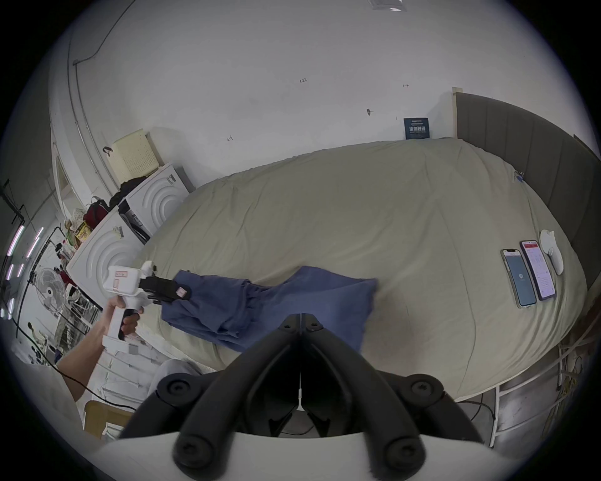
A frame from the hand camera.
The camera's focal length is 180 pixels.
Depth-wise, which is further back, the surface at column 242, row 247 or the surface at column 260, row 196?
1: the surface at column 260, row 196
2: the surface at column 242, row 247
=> 1
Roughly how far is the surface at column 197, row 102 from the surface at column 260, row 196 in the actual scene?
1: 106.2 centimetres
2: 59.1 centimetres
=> 1
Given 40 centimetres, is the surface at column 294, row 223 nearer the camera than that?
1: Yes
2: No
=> 2
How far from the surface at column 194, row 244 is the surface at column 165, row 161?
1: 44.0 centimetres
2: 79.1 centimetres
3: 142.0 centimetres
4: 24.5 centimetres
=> 3
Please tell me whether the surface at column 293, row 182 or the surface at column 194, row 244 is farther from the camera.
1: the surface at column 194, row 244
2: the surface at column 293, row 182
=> 2
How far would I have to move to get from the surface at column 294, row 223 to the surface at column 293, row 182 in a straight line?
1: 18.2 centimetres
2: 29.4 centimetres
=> 2
